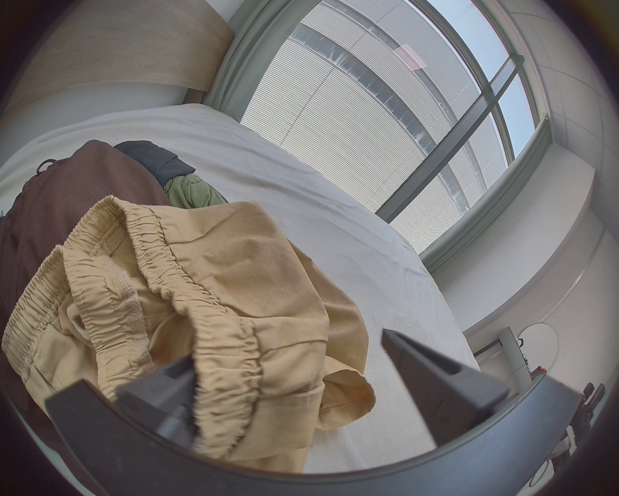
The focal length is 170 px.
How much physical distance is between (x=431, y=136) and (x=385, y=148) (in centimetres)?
44.9

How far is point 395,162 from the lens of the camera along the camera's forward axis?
1.16m

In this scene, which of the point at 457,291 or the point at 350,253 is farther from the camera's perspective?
the point at 457,291

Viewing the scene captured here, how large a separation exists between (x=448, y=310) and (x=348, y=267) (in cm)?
92.9

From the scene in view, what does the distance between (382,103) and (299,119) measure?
0.59 meters

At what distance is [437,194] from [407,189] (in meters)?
0.33

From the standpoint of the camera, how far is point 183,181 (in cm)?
19.4

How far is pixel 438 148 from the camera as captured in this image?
104.5 centimetres

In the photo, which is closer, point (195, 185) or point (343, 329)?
point (343, 329)

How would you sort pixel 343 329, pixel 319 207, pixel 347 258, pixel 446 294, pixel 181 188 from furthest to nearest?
pixel 446 294, pixel 319 207, pixel 347 258, pixel 181 188, pixel 343 329

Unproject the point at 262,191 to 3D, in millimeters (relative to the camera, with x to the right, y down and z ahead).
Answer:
(-116, -139, 394)

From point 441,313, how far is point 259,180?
0.98 meters

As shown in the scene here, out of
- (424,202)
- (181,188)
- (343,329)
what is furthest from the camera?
(424,202)

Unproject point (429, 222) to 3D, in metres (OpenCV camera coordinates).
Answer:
(1.195, -0.259, 1.415)

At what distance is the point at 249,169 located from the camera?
437 mm

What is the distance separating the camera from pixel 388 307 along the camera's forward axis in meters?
0.39

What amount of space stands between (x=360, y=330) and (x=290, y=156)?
0.94 m

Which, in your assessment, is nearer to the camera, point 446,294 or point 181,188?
point 181,188

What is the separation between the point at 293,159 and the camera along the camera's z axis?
0.89m

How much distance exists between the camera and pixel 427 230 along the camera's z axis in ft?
4.85

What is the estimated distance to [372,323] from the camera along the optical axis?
309 millimetres

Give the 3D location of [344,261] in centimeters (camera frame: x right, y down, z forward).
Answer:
(8.8, 3.2, 40.7)

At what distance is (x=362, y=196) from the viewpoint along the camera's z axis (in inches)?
53.06
